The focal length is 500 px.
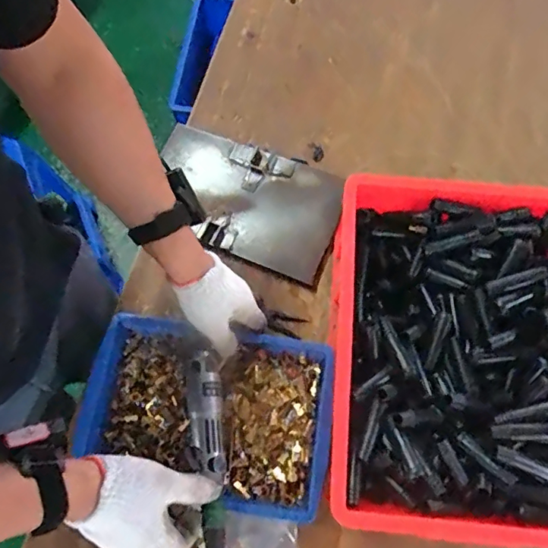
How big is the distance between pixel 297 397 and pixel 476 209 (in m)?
0.330

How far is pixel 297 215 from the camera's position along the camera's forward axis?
2.494ft

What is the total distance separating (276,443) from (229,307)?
17.5 cm

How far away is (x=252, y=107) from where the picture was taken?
855 millimetres

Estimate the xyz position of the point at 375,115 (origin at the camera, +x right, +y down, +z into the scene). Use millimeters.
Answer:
(169, -264, 837)

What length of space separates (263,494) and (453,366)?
274mm

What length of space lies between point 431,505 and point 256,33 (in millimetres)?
797

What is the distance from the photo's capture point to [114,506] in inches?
17.87

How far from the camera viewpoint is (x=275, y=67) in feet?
2.911

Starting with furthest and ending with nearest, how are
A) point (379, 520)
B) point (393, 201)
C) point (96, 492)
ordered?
point (393, 201) → point (379, 520) → point (96, 492)

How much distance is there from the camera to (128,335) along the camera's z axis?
68.3 centimetres

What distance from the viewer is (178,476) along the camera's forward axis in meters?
0.492

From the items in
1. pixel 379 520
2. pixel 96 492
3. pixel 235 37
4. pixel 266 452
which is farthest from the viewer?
pixel 235 37

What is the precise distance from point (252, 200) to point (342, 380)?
1.088 ft

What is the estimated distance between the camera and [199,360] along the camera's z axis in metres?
0.605

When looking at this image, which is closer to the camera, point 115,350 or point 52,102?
point 52,102

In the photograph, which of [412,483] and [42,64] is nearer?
[42,64]

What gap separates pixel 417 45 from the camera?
89.3 cm

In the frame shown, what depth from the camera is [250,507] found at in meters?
0.581

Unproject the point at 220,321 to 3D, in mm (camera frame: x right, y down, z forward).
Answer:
(-61, 54, 576)

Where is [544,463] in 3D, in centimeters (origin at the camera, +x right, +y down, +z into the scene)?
(28.8, 20.2, 53.6)

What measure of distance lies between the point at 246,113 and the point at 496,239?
0.451 meters

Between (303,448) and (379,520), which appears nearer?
(379,520)
